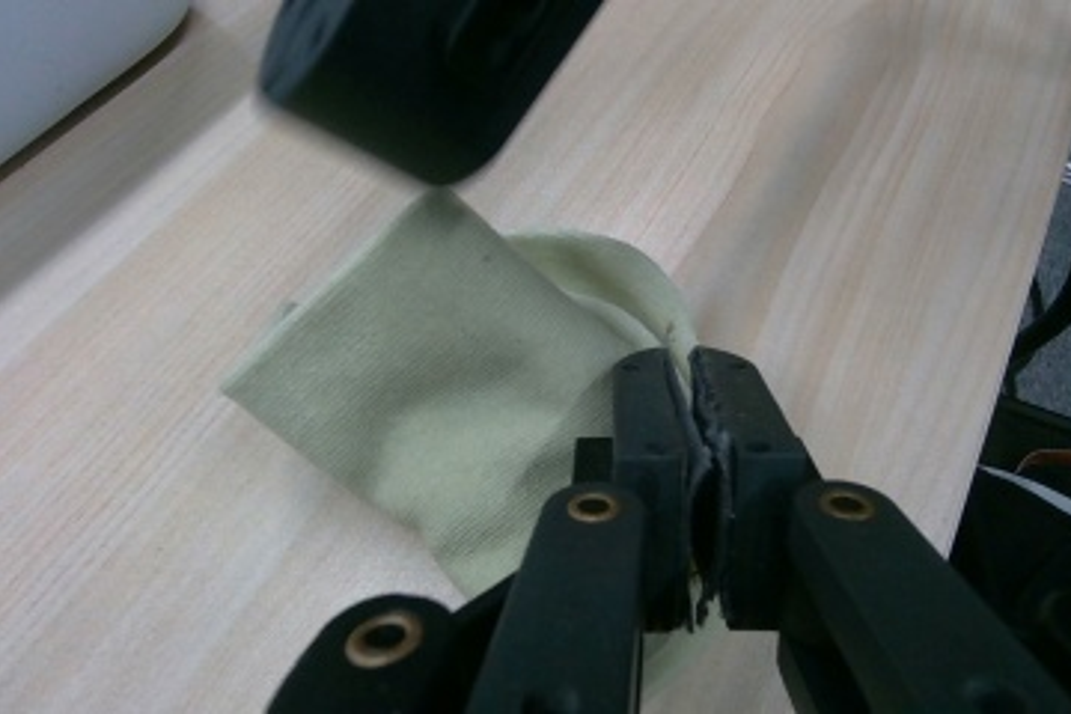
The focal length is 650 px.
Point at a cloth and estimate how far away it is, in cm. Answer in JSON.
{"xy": [429, 379], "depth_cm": 9.1}
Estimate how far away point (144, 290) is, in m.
0.149
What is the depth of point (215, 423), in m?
0.135
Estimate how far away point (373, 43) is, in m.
0.062
